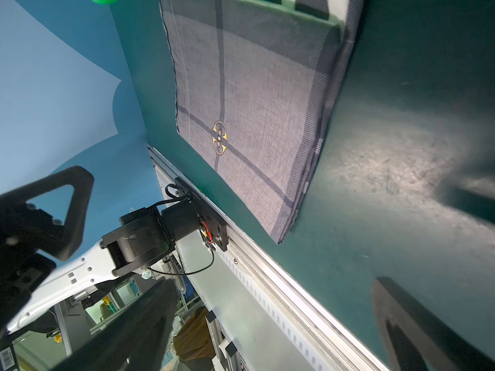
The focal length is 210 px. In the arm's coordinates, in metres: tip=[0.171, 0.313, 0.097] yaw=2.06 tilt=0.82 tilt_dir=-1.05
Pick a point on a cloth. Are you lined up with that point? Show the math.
Cloth: pixel (261, 56)
Where the gripper would land if lowered straight down: (360, 212)
Offset right in the picture ≈ -0.096 m
Offset up in the picture ≈ 0.093 m
Picture right, in the arm's axes = (cos(yaw), sin(yaw)) = (cos(2.06), sin(2.06)) = (-0.470, 0.883)
Picture up, in the arm's axes = (-sin(yaw), cos(yaw)) = (-0.883, -0.470)
Move = offset right × picture right + offset up × picture up = -0.096 × (-0.470, 0.883) + 0.093 × (-0.883, -0.470) = (-0.037, -0.128) m
Goal = tip + move = (0.171, 0.313) + (-0.037, -0.128) = (0.134, 0.185) m
Length of the move = √((-0.037)² + (-0.128)²) = 0.133 m
Lined up (within 0.02 m)? 0.133 ≥ 0.02, so no
